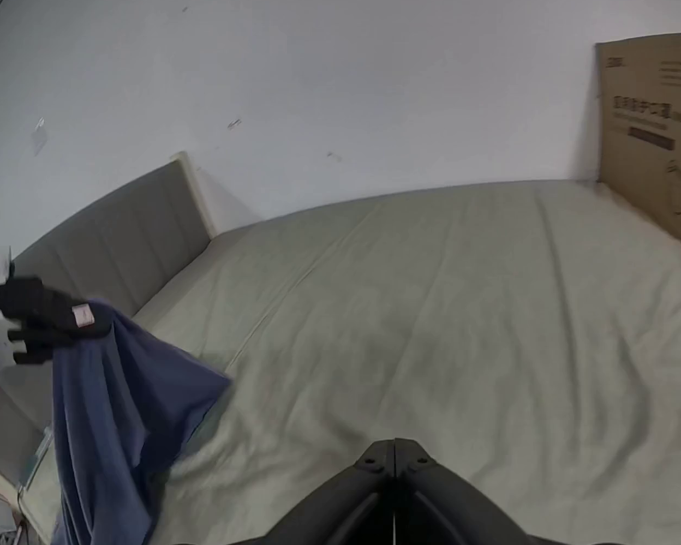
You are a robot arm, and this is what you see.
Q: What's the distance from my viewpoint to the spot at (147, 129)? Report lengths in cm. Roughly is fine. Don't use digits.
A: One hundred ten centimetres
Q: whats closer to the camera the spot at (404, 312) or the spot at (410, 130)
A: The spot at (404, 312)
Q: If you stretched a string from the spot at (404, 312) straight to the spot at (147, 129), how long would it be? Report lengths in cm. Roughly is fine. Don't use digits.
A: One hundred thirty-two centimetres
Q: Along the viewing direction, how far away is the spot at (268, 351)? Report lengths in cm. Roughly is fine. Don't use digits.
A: Forty-seven centimetres
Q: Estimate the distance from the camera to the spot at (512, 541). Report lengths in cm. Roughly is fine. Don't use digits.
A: Four centimetres
